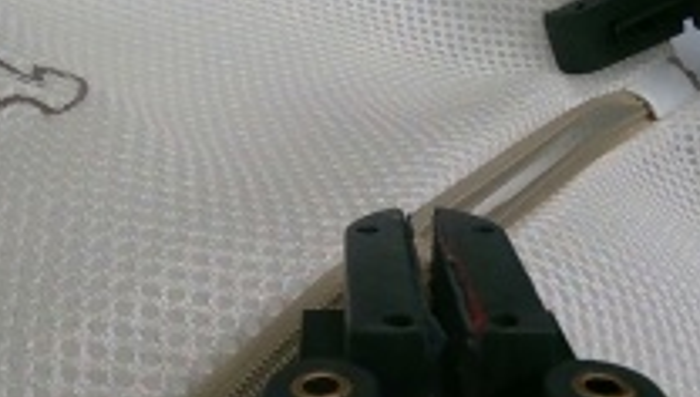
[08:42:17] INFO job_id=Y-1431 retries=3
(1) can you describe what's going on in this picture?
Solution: a black gripper is at the bottom, over a white mesh fabric with a beige strip that looks like a zipper running diagonally across it. there's a thin dark looped line on the left and a blocky black object in the top right corner.
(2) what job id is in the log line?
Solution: it's Y-1431
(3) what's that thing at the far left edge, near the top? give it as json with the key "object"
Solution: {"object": "thin dark looped line, like a cord or thread"}
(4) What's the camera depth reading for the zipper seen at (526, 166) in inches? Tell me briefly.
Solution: Looks like 7.8 inches.
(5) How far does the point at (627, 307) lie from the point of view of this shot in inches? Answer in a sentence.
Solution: That's 6.8 inches.
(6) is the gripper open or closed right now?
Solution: it's almost closed, with just a narrow gap between the jaws.
